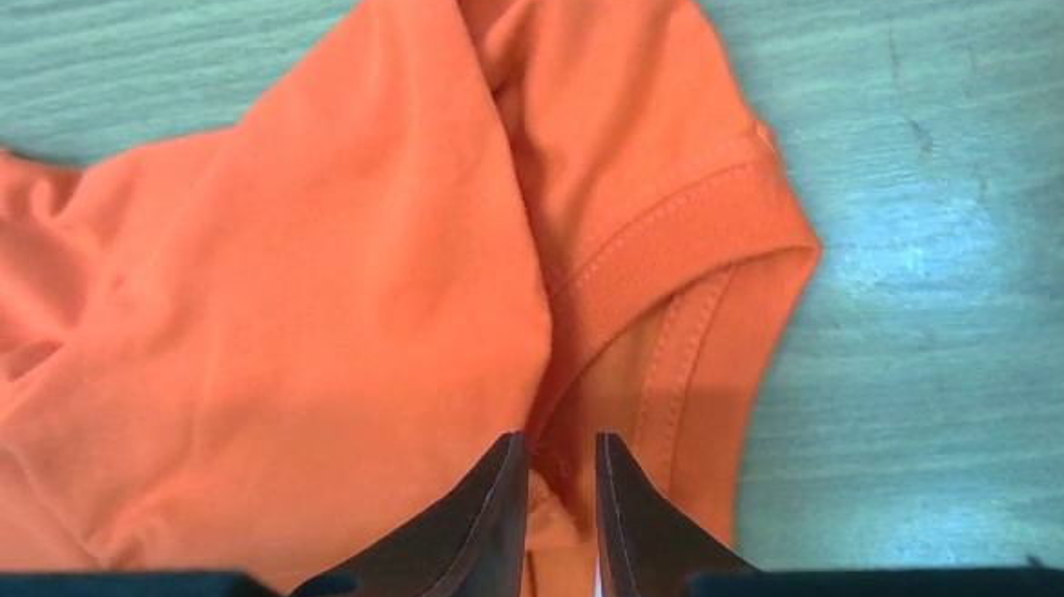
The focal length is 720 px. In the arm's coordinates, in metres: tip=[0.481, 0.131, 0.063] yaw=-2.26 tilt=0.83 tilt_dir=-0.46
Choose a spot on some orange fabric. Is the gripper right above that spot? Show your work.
Orange fabric: pixel (507, 212)
Going straight down, the gripper lands at: (600, 421)
Gap right in the image ≈ -0.020 m
Gap up in the image ≈ 0.054 m
Image right, in the arm's axes = (cos(yaw), sin(yaw)) = (cos(-2.26), sin(-2.26)) = (-0.636, -0.772)
Image up, in the arm's axes = (-sin(yaw), cos(yaw)) = (0.772, -0.636)
Move = gap right * image right + gap up * image up = -0.020 * (-0.636, -0.772) + 0.054 * (0.772, -0.636) = (0.054, -0.019) m
New position = tip + move = (0.481, 0.131) + (0.054, -0.019) = (0.535, 0.112) m
Distance to move = sqrt(0.054^2 + (-0.019)^2) = 0.057 m
Lined up (within 0.02 m)? 0.057 >= 0.02, so no
